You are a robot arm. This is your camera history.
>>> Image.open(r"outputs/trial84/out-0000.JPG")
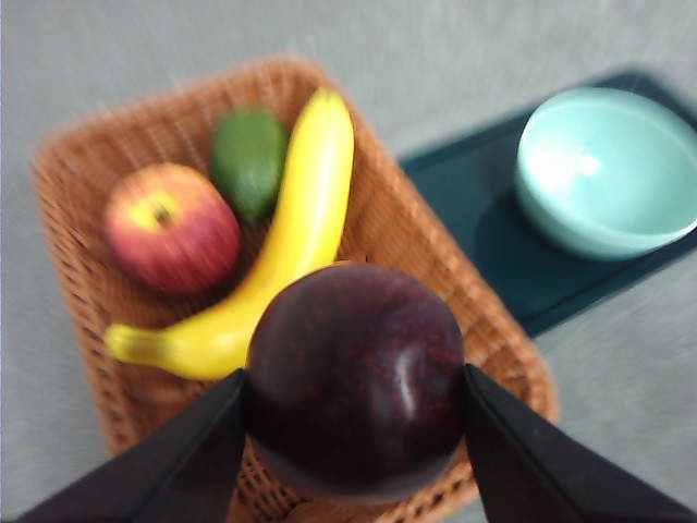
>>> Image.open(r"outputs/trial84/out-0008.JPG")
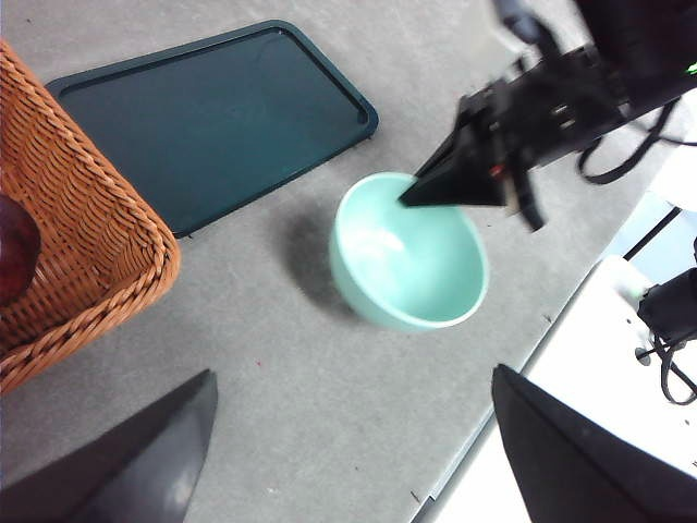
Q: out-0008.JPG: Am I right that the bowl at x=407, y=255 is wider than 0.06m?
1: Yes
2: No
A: 1
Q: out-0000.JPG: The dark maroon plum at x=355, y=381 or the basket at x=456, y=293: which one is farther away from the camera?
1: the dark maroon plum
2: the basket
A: 2
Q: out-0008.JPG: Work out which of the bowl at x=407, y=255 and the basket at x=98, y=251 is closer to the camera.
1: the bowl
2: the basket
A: 2
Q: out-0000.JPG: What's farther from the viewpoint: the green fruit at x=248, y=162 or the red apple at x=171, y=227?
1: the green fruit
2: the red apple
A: 1
